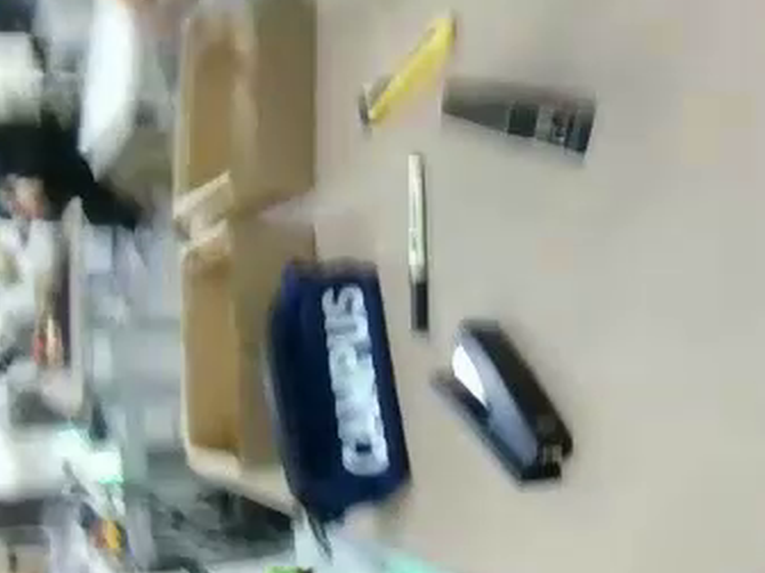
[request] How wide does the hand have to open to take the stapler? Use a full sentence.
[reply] Side to side, the width of the stapler is about 0.052 m.
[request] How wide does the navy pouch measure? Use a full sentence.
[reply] The width across the navy pouch works out to 0.102 m.
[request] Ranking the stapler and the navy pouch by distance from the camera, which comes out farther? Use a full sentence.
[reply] Out of the stapler and the navy pouch, the one further from the camera is the navy pouch.
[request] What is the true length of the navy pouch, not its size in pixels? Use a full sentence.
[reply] The span of the navy pouch along its longest direction is 0.202 m.
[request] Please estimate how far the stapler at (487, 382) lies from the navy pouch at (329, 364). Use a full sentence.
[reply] The navy pouch at (329, 364) lies at a distance from the stapler at (487, 382) of about 0.193 m.
